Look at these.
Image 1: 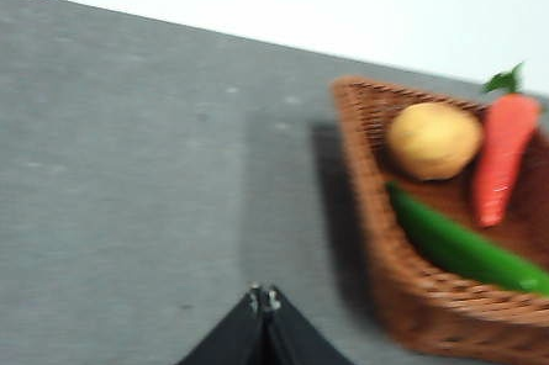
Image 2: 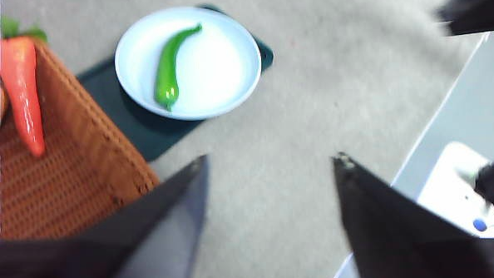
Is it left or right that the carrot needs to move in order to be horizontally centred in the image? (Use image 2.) right
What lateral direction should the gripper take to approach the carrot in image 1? right
